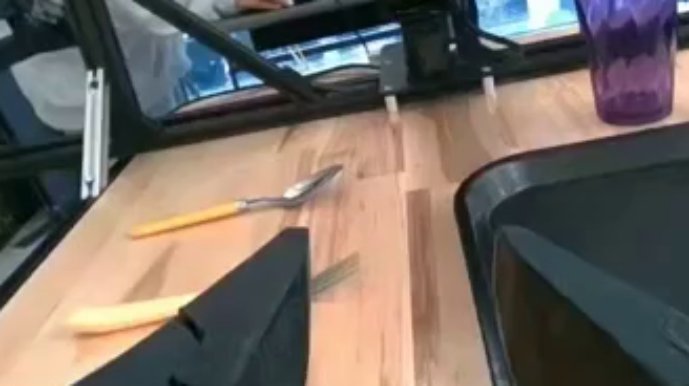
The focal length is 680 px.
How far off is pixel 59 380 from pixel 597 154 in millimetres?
402

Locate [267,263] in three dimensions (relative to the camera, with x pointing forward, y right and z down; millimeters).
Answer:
(90, -10, 9)

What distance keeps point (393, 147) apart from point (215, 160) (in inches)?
7.96

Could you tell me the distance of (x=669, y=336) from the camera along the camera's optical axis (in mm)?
71

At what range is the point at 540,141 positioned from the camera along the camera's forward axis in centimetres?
59.1

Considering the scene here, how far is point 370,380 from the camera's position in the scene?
37.1cm

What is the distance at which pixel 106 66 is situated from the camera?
76.5 cm

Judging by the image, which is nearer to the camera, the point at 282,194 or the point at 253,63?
the point at 282,194

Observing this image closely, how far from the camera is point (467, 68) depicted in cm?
74.8

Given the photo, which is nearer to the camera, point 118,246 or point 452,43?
point 118,246

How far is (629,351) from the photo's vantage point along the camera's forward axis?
0.068 m

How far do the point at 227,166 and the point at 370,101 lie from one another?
182 millimetres

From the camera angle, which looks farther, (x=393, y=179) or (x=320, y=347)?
(x=393, y=179)

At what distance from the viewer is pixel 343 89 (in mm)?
793

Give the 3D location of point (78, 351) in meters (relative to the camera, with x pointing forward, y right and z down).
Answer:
(0.458, -0.175, 0.104)

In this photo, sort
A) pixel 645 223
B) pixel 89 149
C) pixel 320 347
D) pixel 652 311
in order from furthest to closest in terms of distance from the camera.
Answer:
pixel 89 149 > pixel 645 223 > pixel 320 347 > pixel 652 311

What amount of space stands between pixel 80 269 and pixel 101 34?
0.306 meters

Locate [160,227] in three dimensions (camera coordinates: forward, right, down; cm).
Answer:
(60.1, -16.0, 2.9)

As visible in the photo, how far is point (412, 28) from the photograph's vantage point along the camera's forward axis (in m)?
0.727

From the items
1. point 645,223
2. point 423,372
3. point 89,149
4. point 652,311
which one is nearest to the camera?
point 652,311

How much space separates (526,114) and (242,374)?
2.047 feet

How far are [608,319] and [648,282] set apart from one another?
13.48 inches

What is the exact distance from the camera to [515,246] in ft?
0.323
